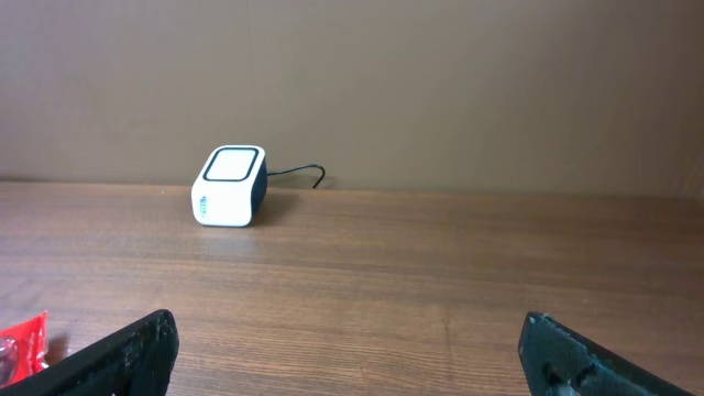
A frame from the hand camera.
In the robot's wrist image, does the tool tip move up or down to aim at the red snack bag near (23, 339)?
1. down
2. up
1
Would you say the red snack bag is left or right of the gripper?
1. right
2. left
2
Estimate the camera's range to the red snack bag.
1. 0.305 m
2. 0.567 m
1
